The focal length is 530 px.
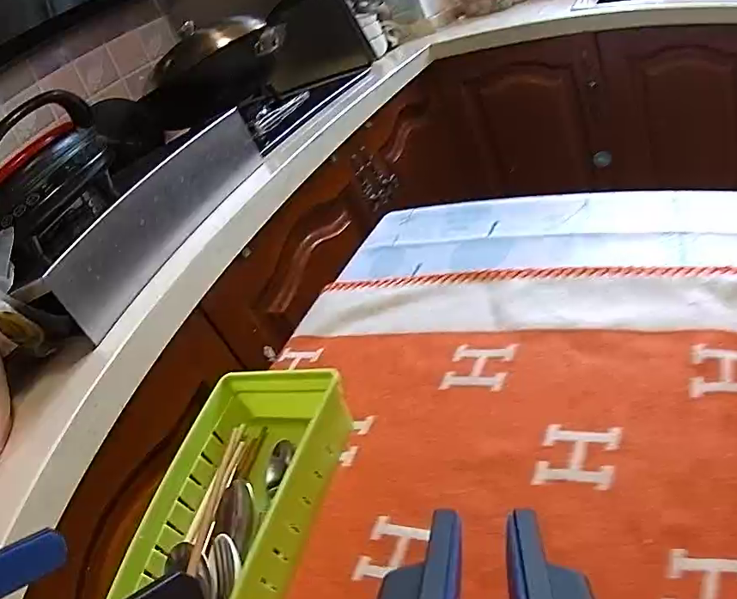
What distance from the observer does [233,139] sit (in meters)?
0.651

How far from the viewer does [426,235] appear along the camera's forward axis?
1.850 ft

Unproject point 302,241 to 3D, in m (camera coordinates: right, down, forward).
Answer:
(-0.091, -0.079, 0.716)

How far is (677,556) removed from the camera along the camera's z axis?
0.205 metres

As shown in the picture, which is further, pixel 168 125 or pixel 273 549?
pixel 168 125

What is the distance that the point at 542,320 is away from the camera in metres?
0.381

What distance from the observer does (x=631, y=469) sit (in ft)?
0.839

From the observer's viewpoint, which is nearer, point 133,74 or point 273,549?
point 273,549

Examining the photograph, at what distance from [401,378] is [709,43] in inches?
37.51

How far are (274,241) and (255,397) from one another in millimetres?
288

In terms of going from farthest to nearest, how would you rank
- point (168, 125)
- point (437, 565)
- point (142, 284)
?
point (168, 125)
point (142, 284)
point (437, 565)

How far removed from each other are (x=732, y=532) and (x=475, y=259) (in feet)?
1.113

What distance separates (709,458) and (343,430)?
0.799 feet

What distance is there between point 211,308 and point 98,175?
259 mm

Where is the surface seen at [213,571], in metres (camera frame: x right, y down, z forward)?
(-0.108, 0.167, 0.295)

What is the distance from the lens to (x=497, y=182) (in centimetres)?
122.1

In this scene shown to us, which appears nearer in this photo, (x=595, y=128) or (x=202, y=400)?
(x=202, y=400)

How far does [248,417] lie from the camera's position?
42.6cm

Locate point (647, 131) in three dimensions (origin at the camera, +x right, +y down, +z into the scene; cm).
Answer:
(57.4, -38.9, 98.1)

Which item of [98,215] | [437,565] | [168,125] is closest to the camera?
[437,565]

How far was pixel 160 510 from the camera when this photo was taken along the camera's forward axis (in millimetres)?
337

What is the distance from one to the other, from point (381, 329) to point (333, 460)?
13.8cm

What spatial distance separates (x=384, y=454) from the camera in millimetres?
345
